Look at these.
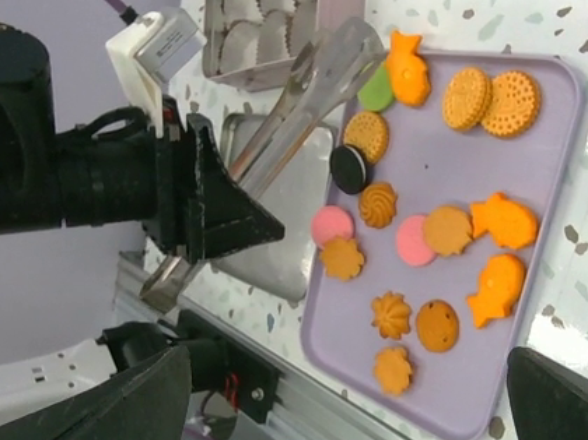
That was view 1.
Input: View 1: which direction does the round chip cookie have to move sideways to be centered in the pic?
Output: left
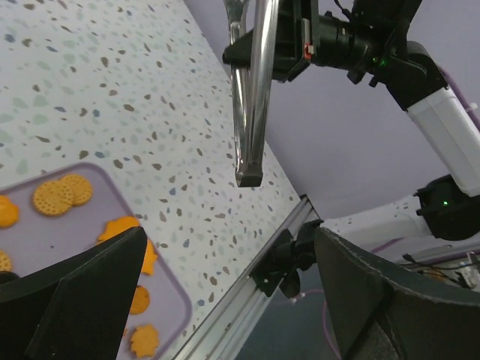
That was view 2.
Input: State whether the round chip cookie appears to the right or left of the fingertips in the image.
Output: left
